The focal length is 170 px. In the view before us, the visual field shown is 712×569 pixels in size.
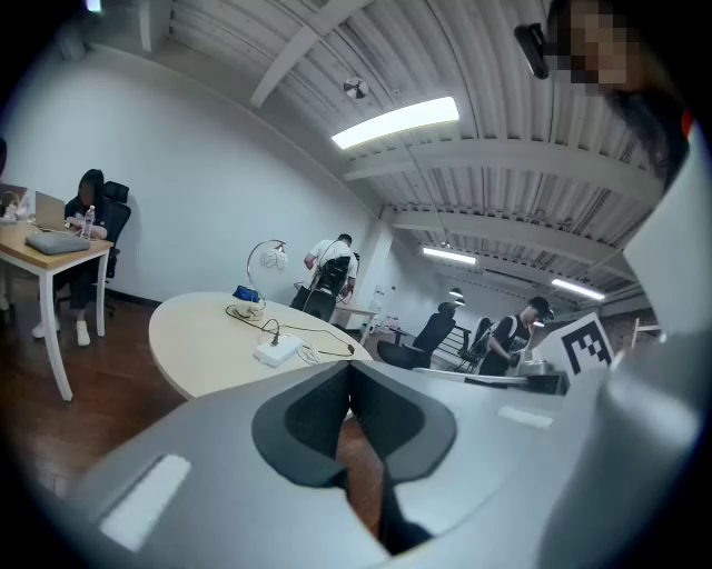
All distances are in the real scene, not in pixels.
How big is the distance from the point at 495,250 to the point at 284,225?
4.320 meters

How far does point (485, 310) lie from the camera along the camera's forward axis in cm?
392.9

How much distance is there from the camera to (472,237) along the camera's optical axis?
123.34 inches

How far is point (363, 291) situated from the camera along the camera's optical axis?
3.264m

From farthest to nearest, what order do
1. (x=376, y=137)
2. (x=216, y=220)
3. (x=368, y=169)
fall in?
(x=368, y=169) > (x=216, y=220) > (x=376, y=137)

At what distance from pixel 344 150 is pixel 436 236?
2819 millimetres

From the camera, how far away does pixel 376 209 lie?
316.3cm

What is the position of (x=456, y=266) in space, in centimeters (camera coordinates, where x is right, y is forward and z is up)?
(290.8, 431.7, 46.0)

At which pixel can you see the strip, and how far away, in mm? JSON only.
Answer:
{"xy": [278, 351], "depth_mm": 486}

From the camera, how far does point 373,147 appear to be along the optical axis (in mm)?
1893

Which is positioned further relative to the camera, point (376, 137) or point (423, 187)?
point (423, 187)

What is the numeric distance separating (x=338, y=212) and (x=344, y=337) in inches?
85.98

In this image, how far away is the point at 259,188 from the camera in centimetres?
164.8

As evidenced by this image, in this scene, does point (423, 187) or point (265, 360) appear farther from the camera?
point (423, 187)

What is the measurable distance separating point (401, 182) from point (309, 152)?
4.868 ft

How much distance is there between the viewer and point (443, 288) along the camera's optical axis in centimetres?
468.1

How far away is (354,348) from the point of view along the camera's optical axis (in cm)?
81.8

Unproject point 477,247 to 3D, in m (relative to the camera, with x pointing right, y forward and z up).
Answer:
(2.933, 3.415, 0.834)
